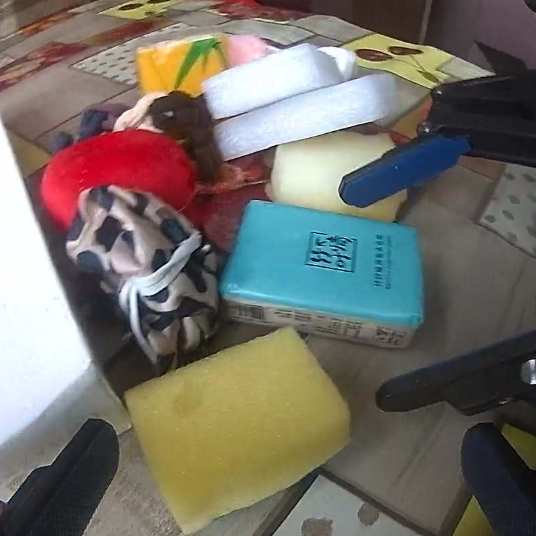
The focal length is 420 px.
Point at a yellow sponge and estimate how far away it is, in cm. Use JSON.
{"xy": [237, 423], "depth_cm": 12.2}
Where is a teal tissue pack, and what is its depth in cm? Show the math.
Location: (325, 271)
Edges: (228, 257), (423, 291)
Size in the image = √((423 − 228)² + (291 − 257)²) = 198 px
Actual size ≈ 7.9 cm
Depth = focal length × actual size ÷ size in the image = 420 × 7.9 ÷ 198 = 16.8 cm
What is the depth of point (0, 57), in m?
0.405
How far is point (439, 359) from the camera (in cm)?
17.1
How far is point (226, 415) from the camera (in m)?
0.123
